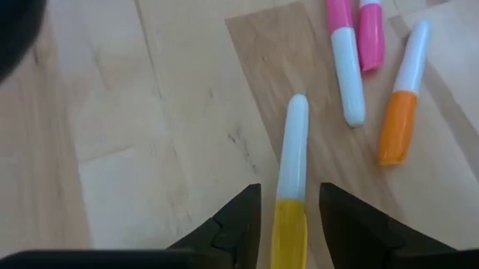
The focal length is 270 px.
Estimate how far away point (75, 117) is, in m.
0.13
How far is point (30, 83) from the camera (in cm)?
13.0
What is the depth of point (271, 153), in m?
0.13
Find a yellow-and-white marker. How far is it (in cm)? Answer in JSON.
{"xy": [289, 231], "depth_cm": 11.0}
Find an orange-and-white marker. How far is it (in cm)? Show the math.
Position in the image: (396, 129)
Opposite edges: (393, 90), (417, 95)
Apparent size = √((417 - 393)² + (95 - 90)²) = 25 px
True size ≈ 1.2 cm
Depth = focal length × true size / apparent size = 270 × 1.2 / 25 = 13.0 cm
